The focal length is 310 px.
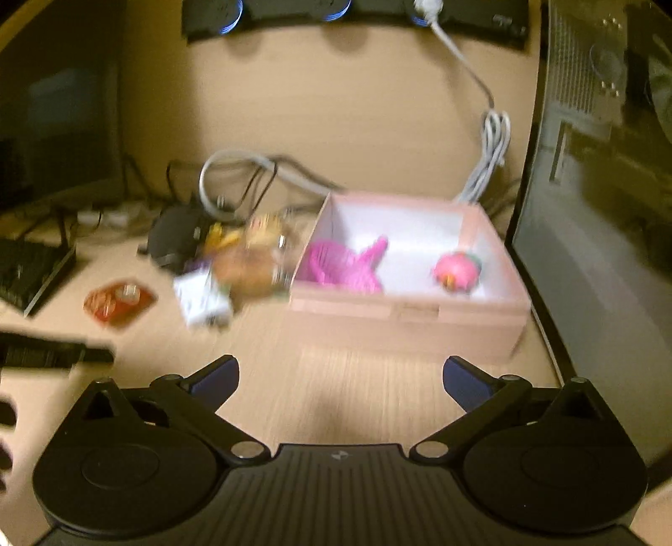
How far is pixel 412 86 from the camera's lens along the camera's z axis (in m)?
0.379

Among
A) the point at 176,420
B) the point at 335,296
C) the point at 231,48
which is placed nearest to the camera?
the point at 176,420

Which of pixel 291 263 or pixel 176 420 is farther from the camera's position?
pixel 291 263

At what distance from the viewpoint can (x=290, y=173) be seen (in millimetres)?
454

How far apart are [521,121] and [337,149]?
29.8cm

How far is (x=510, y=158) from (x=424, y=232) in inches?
7.69

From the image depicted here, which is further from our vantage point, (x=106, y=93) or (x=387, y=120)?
(x=387, y=120)

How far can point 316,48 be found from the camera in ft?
1.151

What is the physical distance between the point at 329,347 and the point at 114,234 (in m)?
0.453

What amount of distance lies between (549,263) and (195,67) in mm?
549

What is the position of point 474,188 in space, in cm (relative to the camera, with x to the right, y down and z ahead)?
(19.6, -14.7, 42.6)

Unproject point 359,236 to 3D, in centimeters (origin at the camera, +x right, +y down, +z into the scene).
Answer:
(2.2, -7.0, 42.3)

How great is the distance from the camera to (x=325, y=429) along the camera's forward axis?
0.210 m

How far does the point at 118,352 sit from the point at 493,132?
1.729 ft

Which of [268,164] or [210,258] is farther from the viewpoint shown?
[268,164]

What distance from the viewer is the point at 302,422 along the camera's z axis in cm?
21.5

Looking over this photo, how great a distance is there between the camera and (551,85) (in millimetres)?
281

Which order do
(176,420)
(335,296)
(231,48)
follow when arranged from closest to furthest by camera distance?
(176,420) → (335,296) → (231,48)

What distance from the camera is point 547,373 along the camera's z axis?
24.2cm

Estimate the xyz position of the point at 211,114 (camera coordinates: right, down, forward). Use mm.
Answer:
(-203, -266, 404)

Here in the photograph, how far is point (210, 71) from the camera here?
363 millimetres

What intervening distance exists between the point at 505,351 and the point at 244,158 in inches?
17.40

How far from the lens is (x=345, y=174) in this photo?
461 mm
